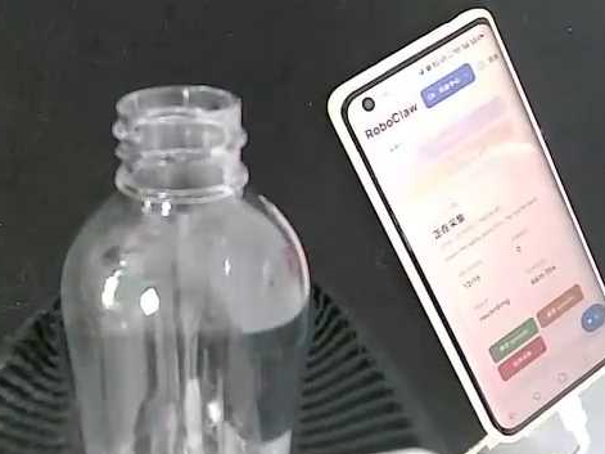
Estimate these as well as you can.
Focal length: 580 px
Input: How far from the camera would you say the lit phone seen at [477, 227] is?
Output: 22.1 cm
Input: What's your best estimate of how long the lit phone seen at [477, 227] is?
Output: 15.5 cm
